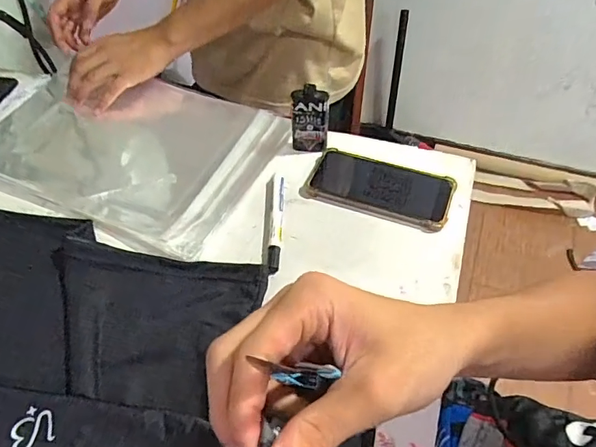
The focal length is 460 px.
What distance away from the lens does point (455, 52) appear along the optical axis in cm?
157.5

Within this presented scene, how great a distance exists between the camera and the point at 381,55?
157.4cm

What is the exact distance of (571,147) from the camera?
5.498 ft

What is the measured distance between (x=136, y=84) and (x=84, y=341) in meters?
0.390

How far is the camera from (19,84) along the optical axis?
0.724 m

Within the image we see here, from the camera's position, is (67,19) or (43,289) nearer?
(43,289)

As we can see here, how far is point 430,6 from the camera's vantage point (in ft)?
4.614

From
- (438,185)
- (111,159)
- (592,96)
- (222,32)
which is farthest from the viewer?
(592,96)

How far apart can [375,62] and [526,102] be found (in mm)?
538

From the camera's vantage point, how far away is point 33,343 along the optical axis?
0.435 meters

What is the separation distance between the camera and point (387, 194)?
546 mm

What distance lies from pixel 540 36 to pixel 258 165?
1272 millimetres

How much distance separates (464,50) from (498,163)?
0.442 m

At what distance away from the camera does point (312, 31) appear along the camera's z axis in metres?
0.772

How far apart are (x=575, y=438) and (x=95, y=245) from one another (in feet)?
1.678

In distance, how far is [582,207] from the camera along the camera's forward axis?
1660 millimetres

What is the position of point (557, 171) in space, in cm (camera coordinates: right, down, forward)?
(93.0, -18.6, 171.5)

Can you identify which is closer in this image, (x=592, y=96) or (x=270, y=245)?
(x=270, y=245)

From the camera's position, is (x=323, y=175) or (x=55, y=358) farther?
(x=323, y=175)

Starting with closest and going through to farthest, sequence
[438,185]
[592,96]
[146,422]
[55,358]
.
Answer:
1. [146,422]
2. [55,358]
3. [438,185]
4. [592,96]

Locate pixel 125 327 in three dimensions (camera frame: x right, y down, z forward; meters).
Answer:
(-0.170, 0.103, 0.451)

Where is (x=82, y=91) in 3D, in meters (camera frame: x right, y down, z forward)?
(-0.307, -0.189, 0.649)

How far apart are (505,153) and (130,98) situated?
58.24 inches
